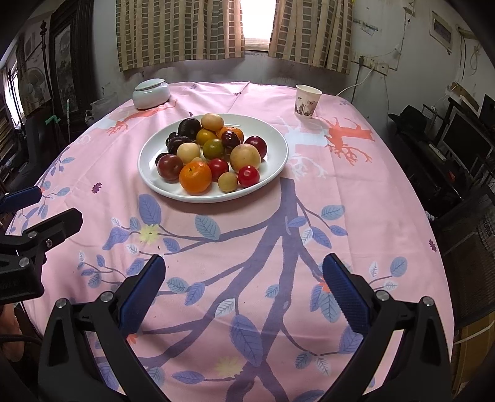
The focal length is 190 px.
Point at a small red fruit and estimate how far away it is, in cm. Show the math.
Position in the image: (248, 176)
Edges: (238, 179), (258, 172)
Size in pixels = √((258 - 238)² + (179 - 172)²) = 21 px
Real size ≈ 2.9 cm
Distance = focal length × real size / size in pixels = 190 × 2.9 / 21 = 26.2 cm
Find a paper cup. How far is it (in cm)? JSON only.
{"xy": [306, 95], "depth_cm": 41.3}
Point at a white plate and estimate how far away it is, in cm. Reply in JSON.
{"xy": [246, 124], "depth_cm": 37.5}
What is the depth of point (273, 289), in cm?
18.3
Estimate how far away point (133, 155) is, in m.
0.34
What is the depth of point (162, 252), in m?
0.21
